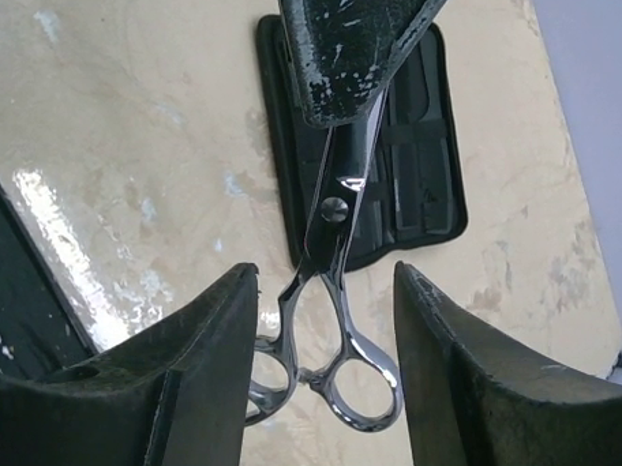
<question>Camera distance of the scissors at [340, 271]?</question>
<answer>0.144 metres</answer>
<question>Report the depth value at the open black case at [428, 183].</question>
<answer>0.528 metres</answer>
<question>The spot at pixel [603, 141] closer than 1.4 metres to the lens?</question>
<answer>Yes</answer>
<question>What's the as-the-crow-flies distance from the spot at pixel [138, 211] to the scissors at [340, 271]?</question>
<answer>0.257 metres</answer>
<question>What distance separates the spot at pixel [568, 48] from the camera?</question>
<answer>0.722 metres</answer>
